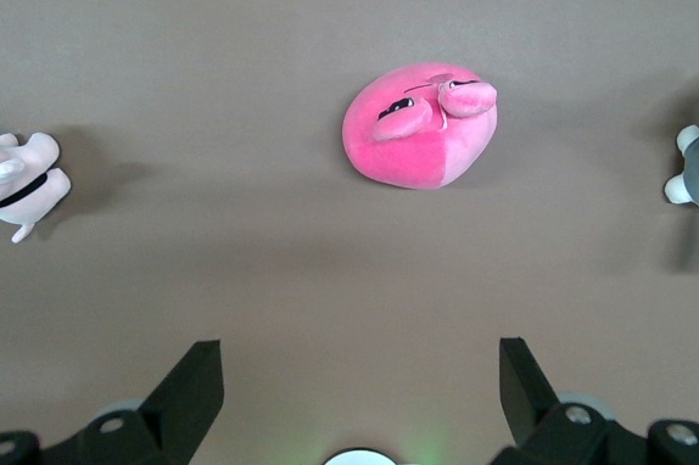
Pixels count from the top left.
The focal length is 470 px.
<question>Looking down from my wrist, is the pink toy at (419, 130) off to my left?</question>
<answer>No.</answer>
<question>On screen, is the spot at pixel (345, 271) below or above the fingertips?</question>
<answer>Above.</answer>
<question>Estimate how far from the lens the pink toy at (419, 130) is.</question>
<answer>~49.6 centimeters.</answer>
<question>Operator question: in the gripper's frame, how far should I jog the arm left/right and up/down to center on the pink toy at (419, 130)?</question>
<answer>4.2 centimeters to the right, 6.7 centimeters up.</answer>
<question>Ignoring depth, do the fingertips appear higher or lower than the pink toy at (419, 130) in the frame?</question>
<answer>Lower.</answer>
